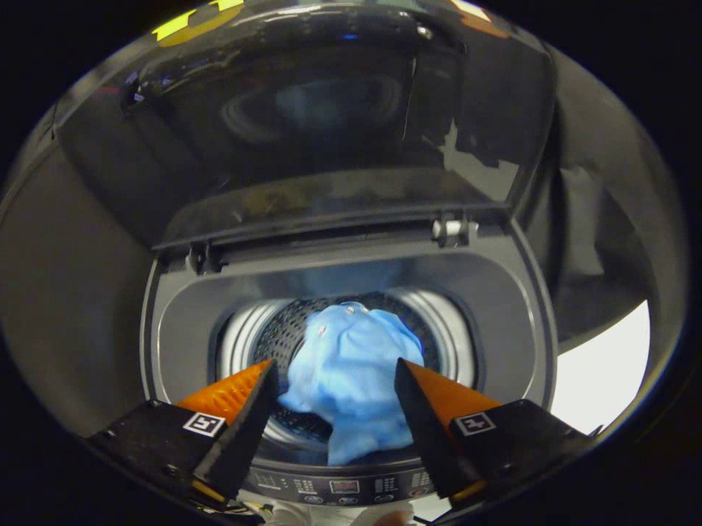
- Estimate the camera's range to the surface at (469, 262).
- 0.193 m
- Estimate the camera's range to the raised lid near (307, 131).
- 0.129 m
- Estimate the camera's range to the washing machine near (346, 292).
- 0.241 m
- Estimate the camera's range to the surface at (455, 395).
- 0.093 m
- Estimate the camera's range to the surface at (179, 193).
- 0.149 m
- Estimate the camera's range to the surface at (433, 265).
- 0.205 m
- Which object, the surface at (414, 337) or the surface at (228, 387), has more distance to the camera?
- The surface at (414, 337)
